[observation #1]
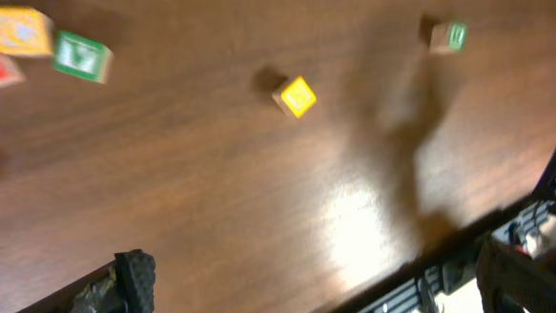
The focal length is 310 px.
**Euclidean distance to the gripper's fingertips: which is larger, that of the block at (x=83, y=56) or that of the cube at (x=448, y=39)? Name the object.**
the cube

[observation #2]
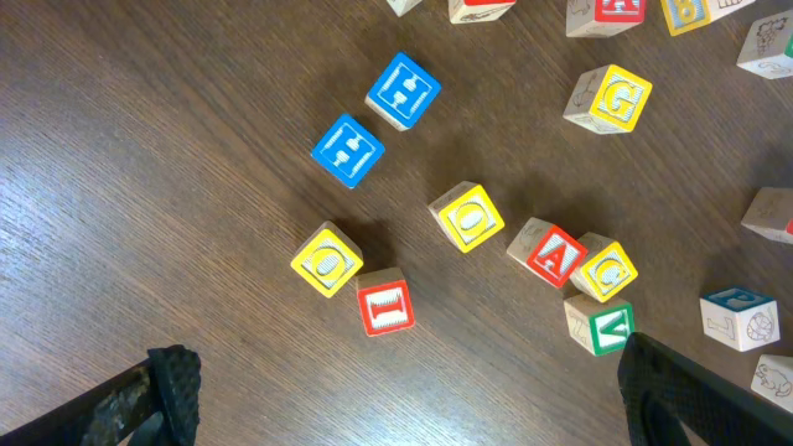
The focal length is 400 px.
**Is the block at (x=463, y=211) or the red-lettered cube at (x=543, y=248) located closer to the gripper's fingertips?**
the block

